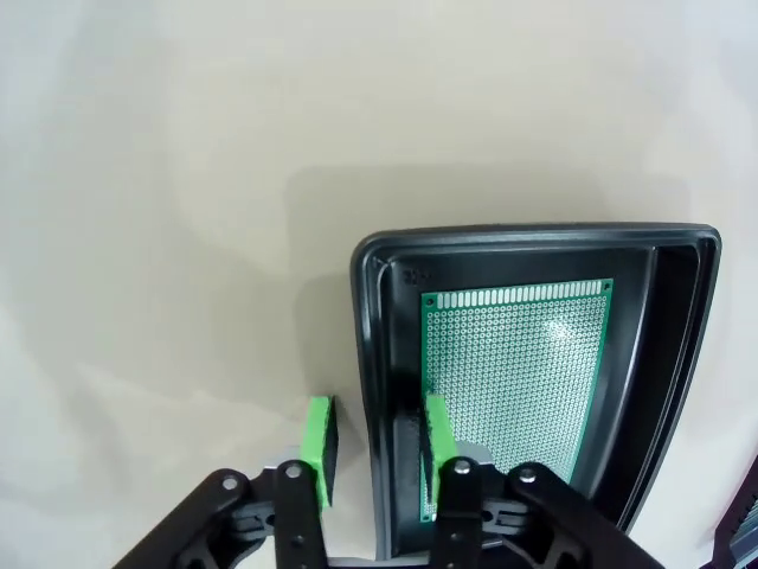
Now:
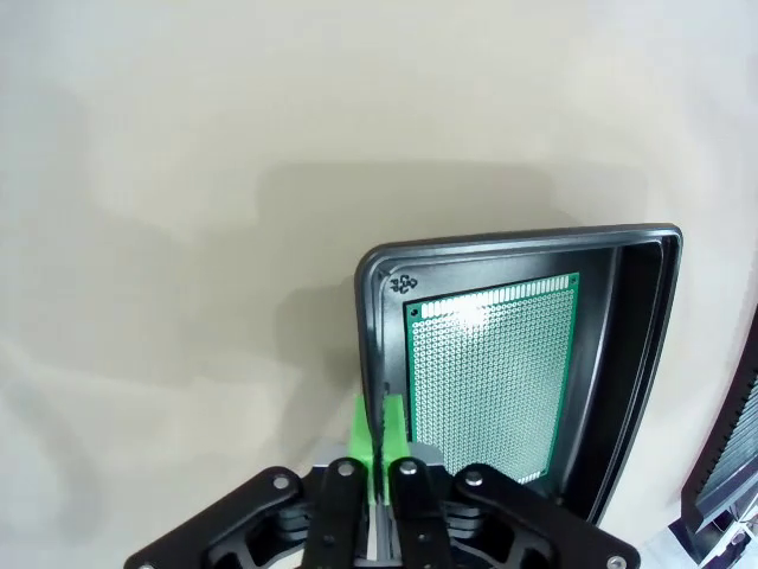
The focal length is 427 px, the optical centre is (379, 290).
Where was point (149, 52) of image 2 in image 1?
out of view
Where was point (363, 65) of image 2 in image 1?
out of view
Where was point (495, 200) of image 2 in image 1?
[478, 142]
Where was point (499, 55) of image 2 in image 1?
out of view
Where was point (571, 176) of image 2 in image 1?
[573, 122]
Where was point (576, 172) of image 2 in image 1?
[579, 119]
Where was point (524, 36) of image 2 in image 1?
out of view
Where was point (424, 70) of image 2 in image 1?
out of view
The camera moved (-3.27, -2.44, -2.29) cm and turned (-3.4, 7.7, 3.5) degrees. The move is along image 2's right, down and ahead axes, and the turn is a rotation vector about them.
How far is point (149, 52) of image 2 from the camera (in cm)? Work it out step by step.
Same point in image 1: out of view, so can't triangulate
Estimated depth ≈ 10.6 cm
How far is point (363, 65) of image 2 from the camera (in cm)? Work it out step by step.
Same point in image 1: out of view, so can't triangulate
Estimated depth ≈ 12.6 cm
